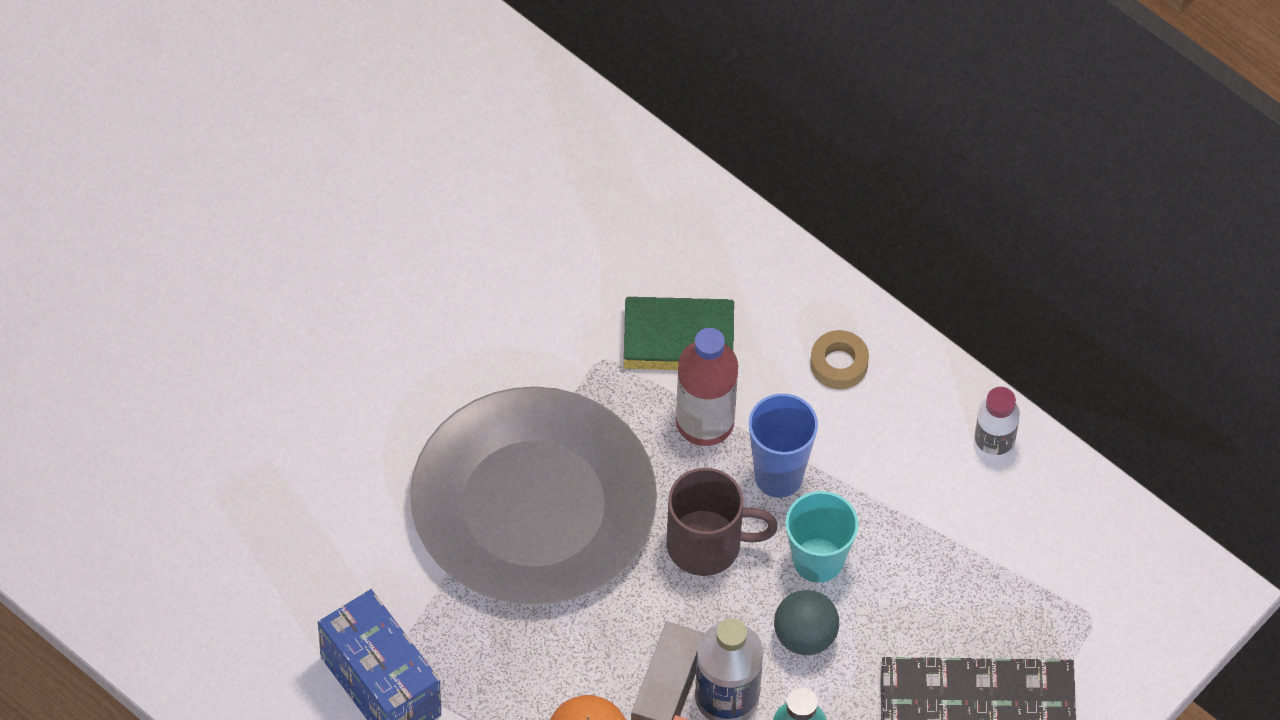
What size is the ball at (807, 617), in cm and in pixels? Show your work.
Physical size: about 6.5 cm
Edge pixels: (807, 590), (807, 654)
Apparent size = 654 - 590 = 64 px
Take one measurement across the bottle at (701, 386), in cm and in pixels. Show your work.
Physical size: about 6.0 cm
Edge pixels: (677, 385), (736, 388)
Apparent size = sqrt((736 - 677)^2 + (388 - 385)^2) = 59 px
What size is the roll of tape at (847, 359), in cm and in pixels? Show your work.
Physical size: about 6.0 cm
Edge pixels: (811, 359), (868, 359)
Apparent size = 868 - 811 = 57 px
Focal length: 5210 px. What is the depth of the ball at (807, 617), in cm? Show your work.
Depth = focal length * physical size / apparent size = 5210 * 6.5 / 64 = 529.1 cm
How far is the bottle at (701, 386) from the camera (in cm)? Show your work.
Depth = focal length * physical size / apparent size = 5210 * 6.0 / 59 = 529.8 cm
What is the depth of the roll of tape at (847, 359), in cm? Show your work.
Depth = focal length * physical size / apparent size = 5210 * 6.0 / 57 = 548.4 cm
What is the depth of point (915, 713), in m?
5.239
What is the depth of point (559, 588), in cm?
532.4
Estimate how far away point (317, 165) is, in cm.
558.7
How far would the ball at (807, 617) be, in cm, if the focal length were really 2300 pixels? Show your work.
Depth = focal length * physical size / apparent size = 2300 * 6.5 / 64 = 233.6 cm
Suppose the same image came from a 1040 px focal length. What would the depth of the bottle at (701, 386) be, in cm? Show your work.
Depth = focal length * physical size / apparent size = 1040 * 6.0 / 59 = 105.8 cm
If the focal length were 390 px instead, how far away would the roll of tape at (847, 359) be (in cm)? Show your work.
Depth = focal length * physical size / apparent size = 390 * 6.0 / 57 = 41.1 cm
